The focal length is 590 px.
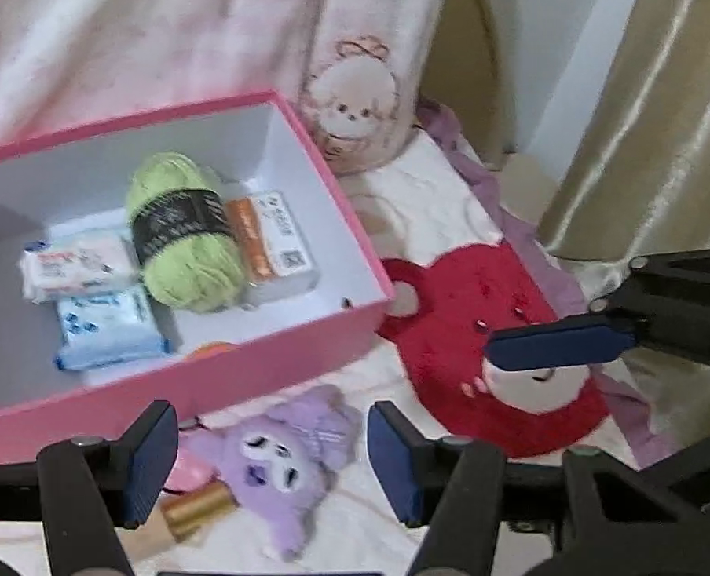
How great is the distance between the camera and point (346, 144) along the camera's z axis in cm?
52.4

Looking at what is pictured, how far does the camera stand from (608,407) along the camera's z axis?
480 mm

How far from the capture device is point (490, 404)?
459 millimetres

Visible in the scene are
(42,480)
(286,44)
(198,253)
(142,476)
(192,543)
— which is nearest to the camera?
(42,480)

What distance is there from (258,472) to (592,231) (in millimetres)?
621

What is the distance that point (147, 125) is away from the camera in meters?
0.41

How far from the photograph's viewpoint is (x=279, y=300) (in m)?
0.46

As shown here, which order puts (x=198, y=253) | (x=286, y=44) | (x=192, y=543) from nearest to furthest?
(x=192, y=543), (x=198, y=253), (x=286, y=44)

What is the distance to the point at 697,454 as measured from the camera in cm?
13.2

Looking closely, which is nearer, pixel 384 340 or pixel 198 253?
pixel 198 253

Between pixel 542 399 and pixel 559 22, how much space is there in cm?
66.1

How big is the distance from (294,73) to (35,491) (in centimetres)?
43.2

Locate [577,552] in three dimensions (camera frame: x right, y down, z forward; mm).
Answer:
(30, 33, 66)

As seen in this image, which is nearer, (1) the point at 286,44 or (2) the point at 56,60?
(2) the point at 56,60

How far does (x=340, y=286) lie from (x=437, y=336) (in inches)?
3.88

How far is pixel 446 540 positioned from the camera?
72 millimetres

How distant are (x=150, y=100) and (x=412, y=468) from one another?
402 mm

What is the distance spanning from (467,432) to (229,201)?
0.871ft

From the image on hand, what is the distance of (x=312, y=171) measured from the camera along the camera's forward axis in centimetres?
43.5

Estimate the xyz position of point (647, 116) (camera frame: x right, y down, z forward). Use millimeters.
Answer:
(374, -210, 652)

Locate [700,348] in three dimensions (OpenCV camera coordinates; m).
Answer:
(0.119, 0.020, 0.174)

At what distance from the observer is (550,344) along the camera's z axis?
21.2cm
